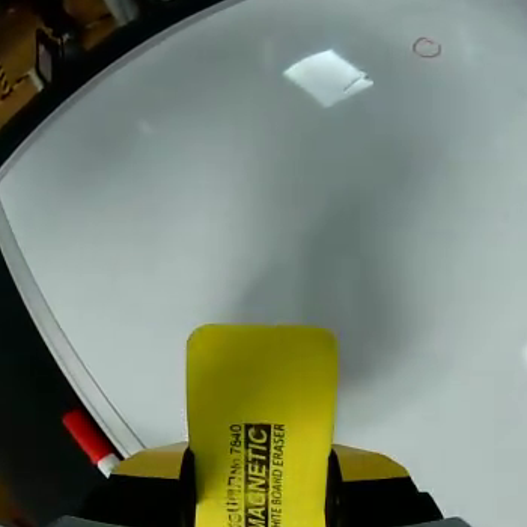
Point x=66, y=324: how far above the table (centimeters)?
around 0.0 cm
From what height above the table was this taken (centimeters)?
around 17.1 cm
